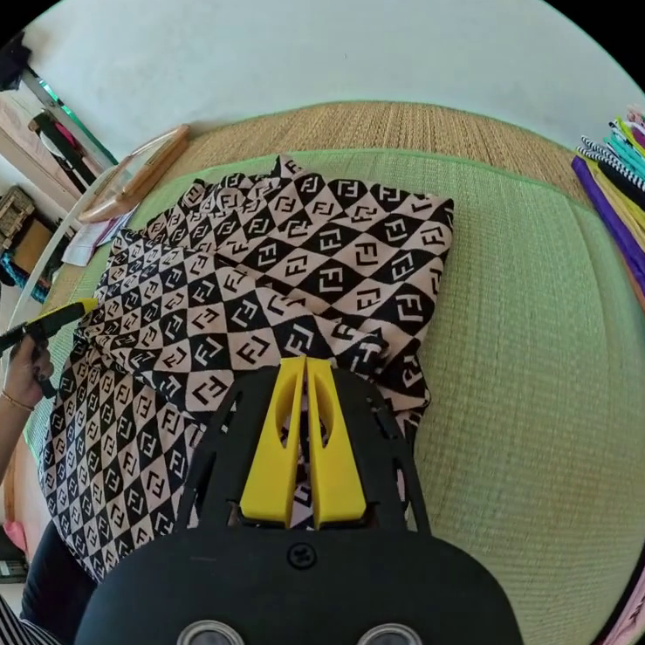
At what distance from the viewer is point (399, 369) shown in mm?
180

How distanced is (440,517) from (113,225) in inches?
37.73

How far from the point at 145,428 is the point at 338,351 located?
0.800 feet

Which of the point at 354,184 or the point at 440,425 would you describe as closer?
the point at 440,425

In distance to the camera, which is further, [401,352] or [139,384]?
[139,384]

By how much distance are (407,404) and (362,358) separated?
51 millimetres

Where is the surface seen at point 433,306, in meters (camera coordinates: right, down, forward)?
(0.098, -0.016, 0.209)

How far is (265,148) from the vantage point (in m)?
0.50

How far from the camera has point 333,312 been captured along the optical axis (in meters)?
0.23

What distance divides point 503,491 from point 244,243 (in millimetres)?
370

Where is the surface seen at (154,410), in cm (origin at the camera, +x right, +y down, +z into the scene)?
(-19.7, 9.6, 23.1)

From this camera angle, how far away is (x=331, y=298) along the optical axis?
0.24m

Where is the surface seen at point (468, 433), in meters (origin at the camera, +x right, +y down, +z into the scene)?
(0.123, 0.085, 0.169)

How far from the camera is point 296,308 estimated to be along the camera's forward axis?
0.21m

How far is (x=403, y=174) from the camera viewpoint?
325 millimetres

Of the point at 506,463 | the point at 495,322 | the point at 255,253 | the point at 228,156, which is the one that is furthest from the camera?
the point at 228,156

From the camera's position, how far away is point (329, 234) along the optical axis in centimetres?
26.8

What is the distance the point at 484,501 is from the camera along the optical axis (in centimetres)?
13.9

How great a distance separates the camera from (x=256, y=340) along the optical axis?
225 mm

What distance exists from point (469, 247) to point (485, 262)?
0.081 ft

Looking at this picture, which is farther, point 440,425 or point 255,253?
point 255,253

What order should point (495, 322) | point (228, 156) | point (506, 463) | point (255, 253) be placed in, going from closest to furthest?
point (506, 463), point (495, 322), point (255, 253), point (228, 156)

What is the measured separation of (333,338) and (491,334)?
14.9 centimetres
